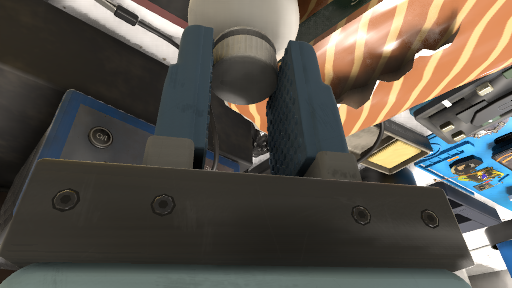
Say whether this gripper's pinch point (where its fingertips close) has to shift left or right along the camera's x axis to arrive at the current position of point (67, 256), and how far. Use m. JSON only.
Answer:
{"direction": "left", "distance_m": 0.027}

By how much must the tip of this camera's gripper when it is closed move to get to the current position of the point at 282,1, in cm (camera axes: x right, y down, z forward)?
(1.6, -3.0, 0.2)

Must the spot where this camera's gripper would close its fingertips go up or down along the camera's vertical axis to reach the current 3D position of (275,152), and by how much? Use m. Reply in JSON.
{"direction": "down", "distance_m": 0.033}

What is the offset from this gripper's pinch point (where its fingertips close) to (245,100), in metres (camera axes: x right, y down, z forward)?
(0.001, 0.011, 0.004)

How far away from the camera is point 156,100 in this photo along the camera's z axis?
0.266 metres

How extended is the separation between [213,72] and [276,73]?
24 millimetres

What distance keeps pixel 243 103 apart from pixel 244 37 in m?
0.028

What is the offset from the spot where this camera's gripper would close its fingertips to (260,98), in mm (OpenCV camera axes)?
(7, 10, 3)

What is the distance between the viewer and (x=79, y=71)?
230 mm

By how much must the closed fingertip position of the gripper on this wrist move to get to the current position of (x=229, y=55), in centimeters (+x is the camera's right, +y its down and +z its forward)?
(-0.4, -0.3, -1.4)

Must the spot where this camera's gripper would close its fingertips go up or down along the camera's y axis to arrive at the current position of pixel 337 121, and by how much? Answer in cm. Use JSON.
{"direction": "down", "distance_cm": 2.3}

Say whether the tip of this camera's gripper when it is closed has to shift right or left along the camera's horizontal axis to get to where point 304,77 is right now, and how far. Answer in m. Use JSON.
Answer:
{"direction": "right", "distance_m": 0.021}

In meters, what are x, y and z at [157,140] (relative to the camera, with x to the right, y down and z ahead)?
(-0.024, -0.001, 0.076)

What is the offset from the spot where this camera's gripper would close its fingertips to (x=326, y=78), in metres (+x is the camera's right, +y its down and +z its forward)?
(0.052, -0.014, 0.079)

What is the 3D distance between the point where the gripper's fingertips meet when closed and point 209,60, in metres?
0.030

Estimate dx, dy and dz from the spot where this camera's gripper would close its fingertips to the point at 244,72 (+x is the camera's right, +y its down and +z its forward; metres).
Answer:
(0.001, 0.002, -0.008)

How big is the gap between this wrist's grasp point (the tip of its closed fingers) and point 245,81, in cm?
0.7

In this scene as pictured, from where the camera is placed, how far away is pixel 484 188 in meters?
0.536

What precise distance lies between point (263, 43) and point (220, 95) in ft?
0.090

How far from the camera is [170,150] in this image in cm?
7.5
